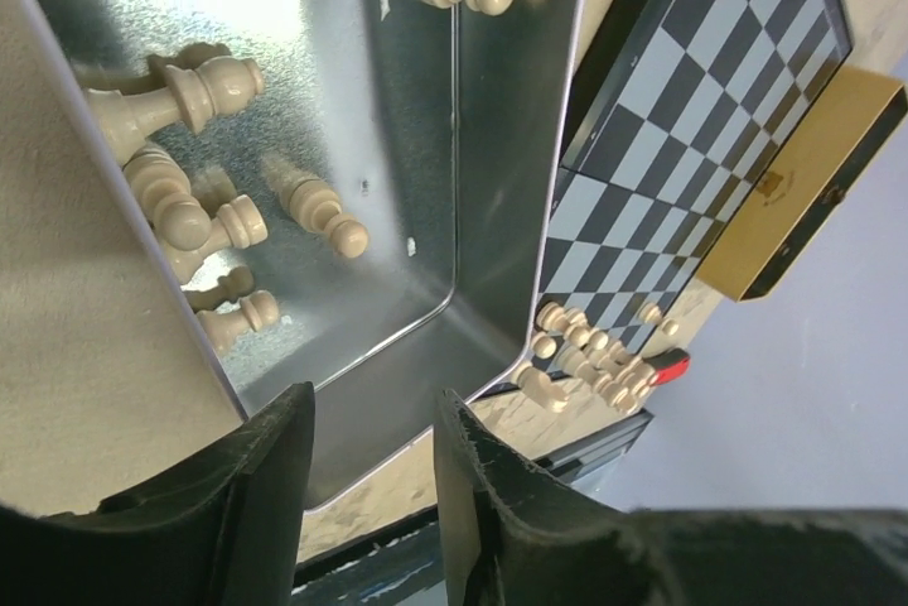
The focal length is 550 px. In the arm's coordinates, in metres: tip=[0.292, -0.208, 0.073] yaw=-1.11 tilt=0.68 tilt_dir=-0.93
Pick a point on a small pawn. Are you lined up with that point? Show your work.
Small pawn: pixel (254, 316)
Going straight down, the gripper lands at: (276, 294)
Offset right in the picture: about -0.011 m
Offset up in the picture: about -0.001 m
Picture right, in the arm's axes = (cos(yaw), sin(yaw)) = (cos(-1.11), sin(-1.11)) = (0.445, -0.896)
Picture up, in the arm's axes = (-sin(yaw), cos(yaw)) = (0.896, 0.445)
Move = offset right * picture right + offset up * picture up = -0.011 * (0.445, -0.896) + (-0.001) * (0.896, 0.445) = (-0.006, 0.009) m
Goal = tip + move = (0.292, -0.208) + (-0.006, 0.009) = (0.286, -0.199) m
Distance to move = sqrt((-0.006)^2 + 0.009^2) = 0.011 m
Lined up (within 0.02 m)? 0.011 < 0.02, so yes
